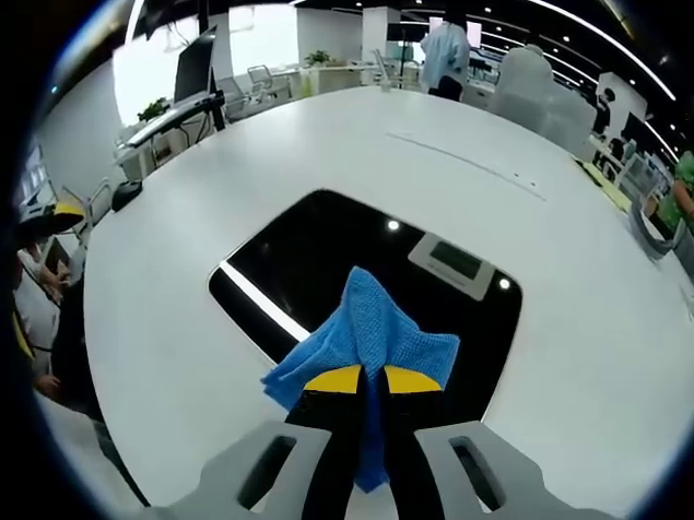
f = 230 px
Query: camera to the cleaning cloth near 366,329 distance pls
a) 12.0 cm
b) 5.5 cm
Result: a) 12.0 cm
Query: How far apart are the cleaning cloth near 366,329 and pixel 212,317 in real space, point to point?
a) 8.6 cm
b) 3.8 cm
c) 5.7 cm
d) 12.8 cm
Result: d) 12.8 cm
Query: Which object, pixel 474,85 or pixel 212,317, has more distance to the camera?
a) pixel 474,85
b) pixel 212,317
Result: a) pixel 474,85
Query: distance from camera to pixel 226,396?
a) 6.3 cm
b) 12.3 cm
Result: b) 12.3 cm
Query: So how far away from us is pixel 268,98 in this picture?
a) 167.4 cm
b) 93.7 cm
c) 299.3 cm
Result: c) 299.3 cm
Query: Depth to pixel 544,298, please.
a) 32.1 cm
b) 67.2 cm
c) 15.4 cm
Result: c) 15.4 cm
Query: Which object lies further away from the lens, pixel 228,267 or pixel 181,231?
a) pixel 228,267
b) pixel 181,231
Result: b) pixel 181,231
